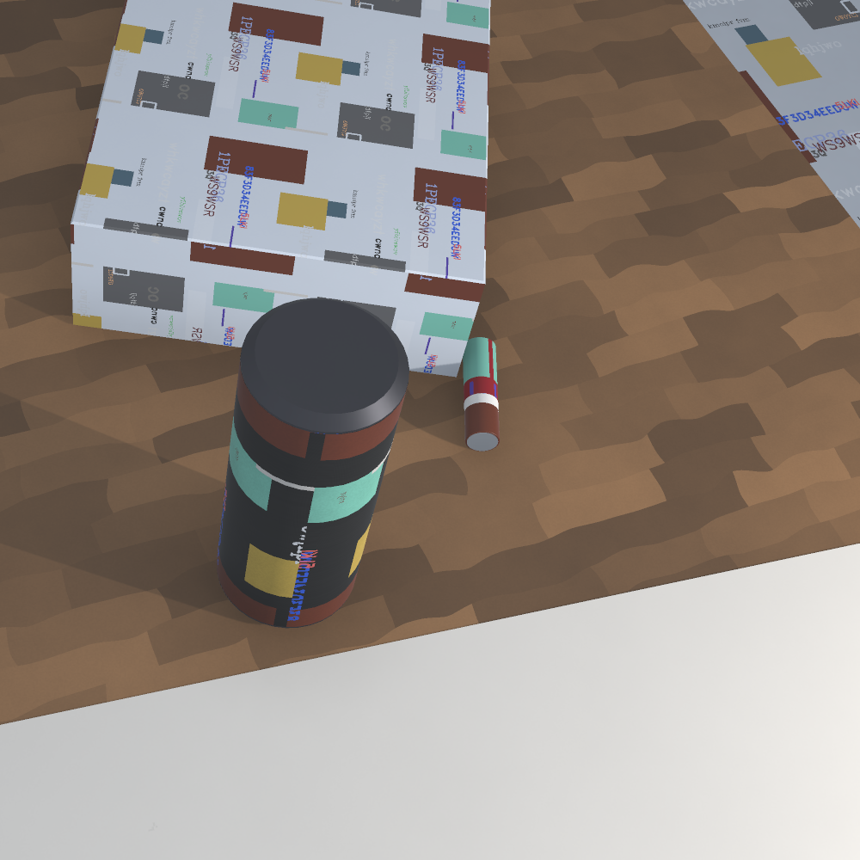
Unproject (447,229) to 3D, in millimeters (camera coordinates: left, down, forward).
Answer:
(-7, -81, 605)

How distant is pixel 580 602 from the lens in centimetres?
58.7

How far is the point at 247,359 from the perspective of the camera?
462 millimetres

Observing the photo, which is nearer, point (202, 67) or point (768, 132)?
point (202, 67)

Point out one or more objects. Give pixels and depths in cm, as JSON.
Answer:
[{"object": "can", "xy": [307, 457], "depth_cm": 46.5}]

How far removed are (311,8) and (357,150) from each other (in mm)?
89

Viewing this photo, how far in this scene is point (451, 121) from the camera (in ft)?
2.11

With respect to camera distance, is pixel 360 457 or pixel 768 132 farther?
pixel 768 132

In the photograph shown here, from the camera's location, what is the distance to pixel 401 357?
1.549 feet

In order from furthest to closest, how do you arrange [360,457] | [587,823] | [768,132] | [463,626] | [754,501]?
[768,132]
[754,501]
[463,626]
[587,823]
[360,457]

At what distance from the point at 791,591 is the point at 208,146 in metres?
0.30

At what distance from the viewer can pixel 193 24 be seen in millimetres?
650

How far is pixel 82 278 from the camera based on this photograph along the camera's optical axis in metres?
0.60

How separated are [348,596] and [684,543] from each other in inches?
5.64

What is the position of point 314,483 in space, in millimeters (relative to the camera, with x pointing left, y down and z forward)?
(37, 17, 476)

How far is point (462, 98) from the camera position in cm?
65.2

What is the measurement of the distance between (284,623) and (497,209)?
0.25 meters

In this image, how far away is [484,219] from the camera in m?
0.61
